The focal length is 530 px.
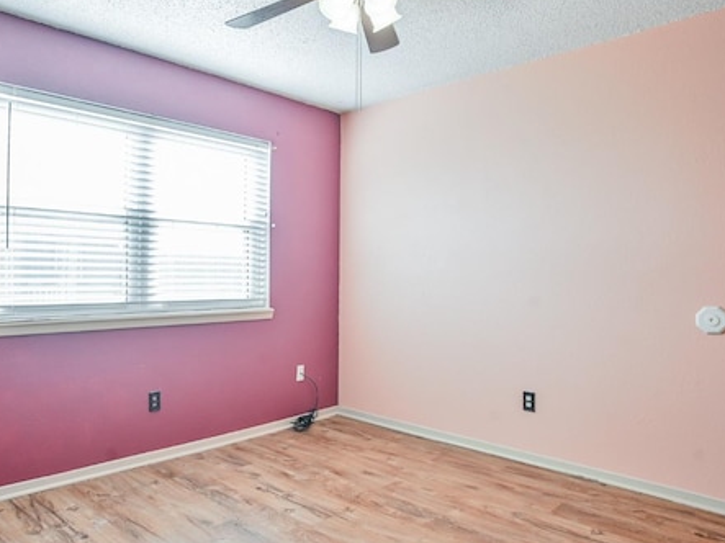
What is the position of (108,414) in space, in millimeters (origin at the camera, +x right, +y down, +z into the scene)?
(-1391, 785, 2748)

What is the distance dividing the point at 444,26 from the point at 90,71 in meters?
1.88

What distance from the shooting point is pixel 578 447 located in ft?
10.1

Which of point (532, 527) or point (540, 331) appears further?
point (540, 331)

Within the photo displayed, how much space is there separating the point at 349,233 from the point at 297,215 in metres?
0.49

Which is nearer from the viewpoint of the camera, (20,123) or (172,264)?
(20,123)

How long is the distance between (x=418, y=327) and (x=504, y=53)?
180 cm

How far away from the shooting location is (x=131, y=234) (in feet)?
9.32

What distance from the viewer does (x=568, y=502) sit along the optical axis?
2667mm

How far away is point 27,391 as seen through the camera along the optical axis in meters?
2.43

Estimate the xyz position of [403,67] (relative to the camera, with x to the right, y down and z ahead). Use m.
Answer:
(0.24, -1.25, 3.24)

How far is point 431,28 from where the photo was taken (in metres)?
2.73

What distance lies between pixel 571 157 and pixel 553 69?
0.53 metres

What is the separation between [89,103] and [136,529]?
211 centimetres

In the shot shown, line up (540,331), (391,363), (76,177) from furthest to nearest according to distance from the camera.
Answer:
(391,363) > (540,331) > (76,177)

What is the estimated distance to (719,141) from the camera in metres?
2.66

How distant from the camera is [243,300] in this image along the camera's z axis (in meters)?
3.48

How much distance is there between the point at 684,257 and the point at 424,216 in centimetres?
151

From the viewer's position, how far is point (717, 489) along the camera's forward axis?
266 cm

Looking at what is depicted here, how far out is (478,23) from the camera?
2.70m

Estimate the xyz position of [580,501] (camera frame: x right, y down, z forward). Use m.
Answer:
(1.04, 1.11, 2.69)

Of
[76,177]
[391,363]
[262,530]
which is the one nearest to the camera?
[262,530]

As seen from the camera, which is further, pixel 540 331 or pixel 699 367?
pixel 540 331
